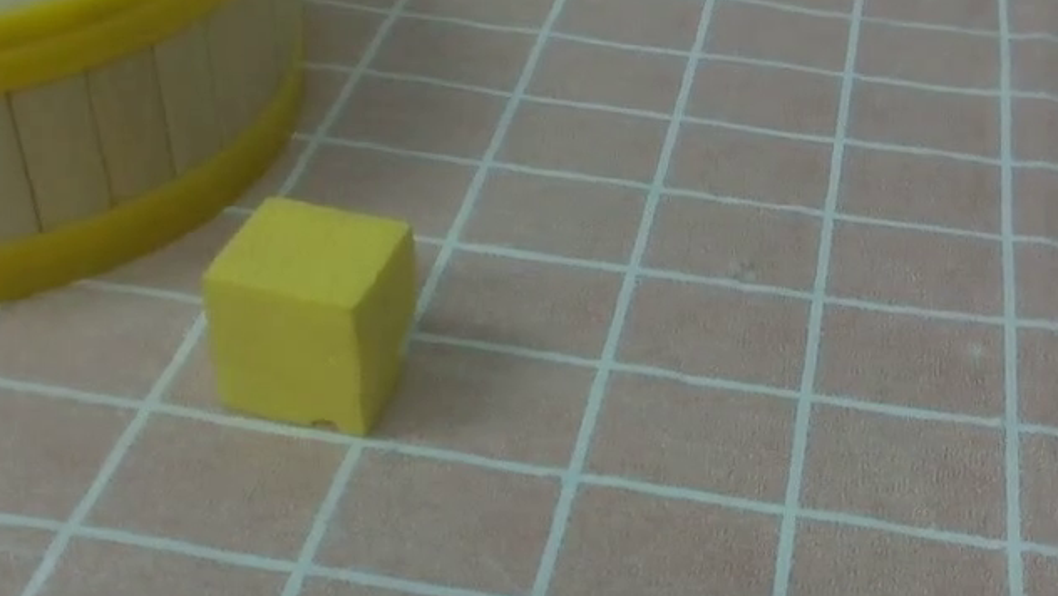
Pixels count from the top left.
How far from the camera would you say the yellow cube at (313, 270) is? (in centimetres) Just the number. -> 31.8
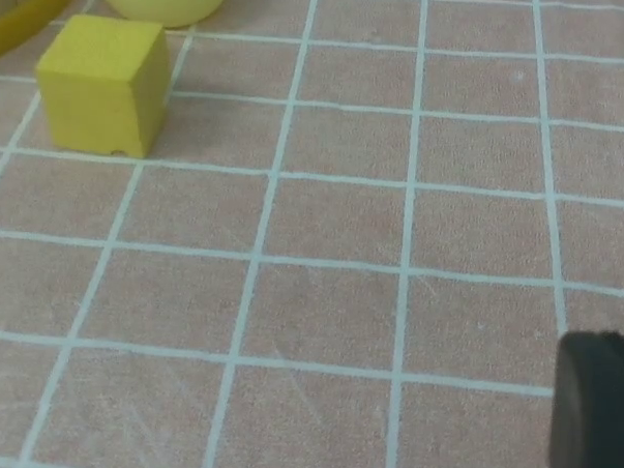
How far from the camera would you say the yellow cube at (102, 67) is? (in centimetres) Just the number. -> 31.3
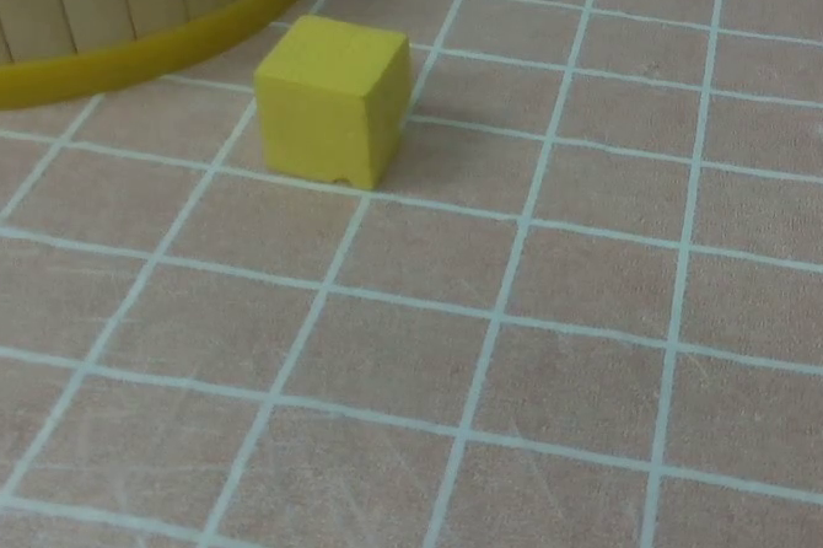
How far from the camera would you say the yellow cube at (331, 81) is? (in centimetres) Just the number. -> 31.4
